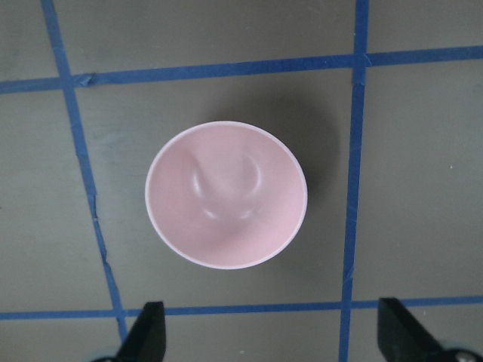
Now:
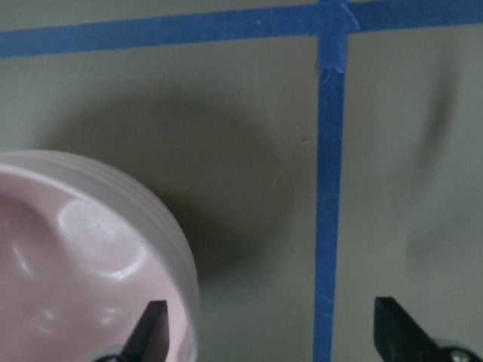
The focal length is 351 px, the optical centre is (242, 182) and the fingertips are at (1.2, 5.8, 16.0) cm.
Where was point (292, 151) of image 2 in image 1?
[338, 124]
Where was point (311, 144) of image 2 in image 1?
[347, 120]
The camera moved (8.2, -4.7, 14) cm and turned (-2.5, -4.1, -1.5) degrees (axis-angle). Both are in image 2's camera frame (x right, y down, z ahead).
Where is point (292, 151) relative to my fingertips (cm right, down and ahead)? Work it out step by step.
In image 1: (338, 124)
Lens distortion: small
With the camera's turn undone = (338, 124) rotated by (2.5, 4.1, 1.5) degrees = (368, 110)
Disparity in x = 368 - 292 = 76 px
Pixels from centre = 368 - 242 = 126 px
Depth = (focal length × move right - pixels from centre × move ahead) / disparity = (351 × 8.2 - 126 × 14) / 76 = (2878.2 - 1764) / 76 = 1114.2 / 76 = 14.7 cm
Right of the camera = (x - centre x) × depth / focal length = (292 - 242) × 14.7 / 351 = 2.1 cm
Down from the camera = (y - centre y) × depth / focal length = (151 - 182) × 14.7 / 351 = -1.3 cm
From the fingertips = (right, down, depth) - fingertips = (2.1, -1.3, 14.7) - (1.2, 5.8, 16.0) = (0.9, -7.1, -1.3) cm
Between the fingers? no
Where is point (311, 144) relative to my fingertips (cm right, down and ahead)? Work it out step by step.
In image 1: (347, 120)
Lens distortion: small
With the camera's turn undone = (347, 120) rotated by (2.5, 4.1, 1.5) degrees = (378, 106)
Disparity in x = 378 - 311 = 67 px
Pixels from centre = 378 - 242 = 136 px
Depth = (focal length × move right - pixels from centre × move ahead) / disparity = (351 × 8.2 - 136 × 14) / 67 = (2878.2 - 1904) / 67 = 974.2 / 67 = 14.5 cm
Right of the camera = (x - centre x) × depth / focal length = (311 - 242) × 14.5 / 351 = 2.9 cm
Down from the camera = (y - centre y) × depth / focal length = (144 - 182) × 14.5 / 351 = -1.6 cm
From the fingertips = (right, down, depth) - fingertips = (2.9, -1.6, 14.5) - (1.2, 5.8, 16.0) = (1.7, -7.4, -1.5) cm
Between the fingers? no
